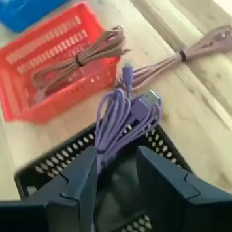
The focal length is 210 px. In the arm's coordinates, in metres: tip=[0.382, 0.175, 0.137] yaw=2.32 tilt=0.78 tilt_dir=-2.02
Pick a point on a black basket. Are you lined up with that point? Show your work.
Black basket: at (58, 162)
Where the gripper would land, going straight down: (153, 177)
Gap right in the image ≈ -0.099 m
Gap up in the image ≈ 0.016 m
Image right, in the arm's axes = (cos(yaw), sin(yaw)) = (cos(2.32), sin(2.32)) = (-0.681, 0.732)
Image up, in the arm's axes = (-sin(yaw), cos(yaw)) = (-0.732, -0.681)
Move = gap right * image right + gap up * image up = -0.099 * (-0.681, 0.732) + 0.016 * (-0.732, -0.681) = (0.056, -0.083) m
New position = tip + move = (0.382, 0.175) + (0.056, -0.083) = (0.438, 0.092) m
Distance to move = sqrt(0.056^2 + (-0.083)^2) = 0.100 m
Lined up (within 0.02 m)? 0.100 >= 0.02, so no
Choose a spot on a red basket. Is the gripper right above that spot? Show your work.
Red basket: at (31, 85)
Where the gripper would land, going straight down: (153, 177)
Gap right in the image ≈ -0.169 m
Gap up in the image ≈ 0.140 m
Image right, in the arm's axes = (cos(yaw), sin(yaw)) = (cos(2.32), sin(2.32)) = (-0.681, 0.732)
Image up, in the arm's axes = (-sin(yaw), cos(yaw)) = (-0.732, -0.681)
Move = gap right * image right + gap up * image up = -0.169 * (-0.681, 0.732) + 0.140 * (-0.732, -0.681) = (0.013, -0.219) m
New position = tip + move = (0.382, 0.175) + (0.013, -0.219) = (0.395, -0.044) m
Distance to move = sqrt(0.013^2 + (-0.219)^2) = 0.219 m
Lined up (within 0.02 m)? 0.219 >= 0.02, so no
